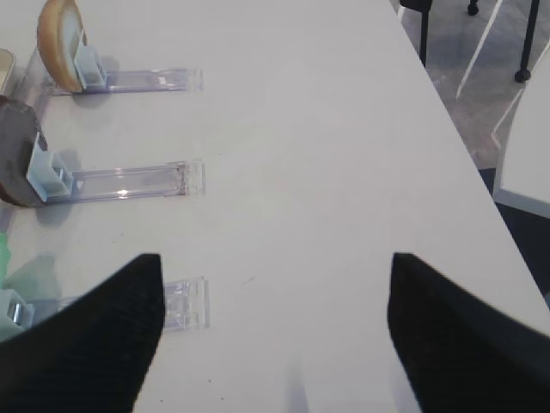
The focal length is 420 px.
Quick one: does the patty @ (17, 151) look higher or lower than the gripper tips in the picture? higher
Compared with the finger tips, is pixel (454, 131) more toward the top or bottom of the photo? top
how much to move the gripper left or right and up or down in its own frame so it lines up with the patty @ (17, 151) left by 20.4 cm; down by 2.4 cm
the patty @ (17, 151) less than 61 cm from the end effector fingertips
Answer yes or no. yes
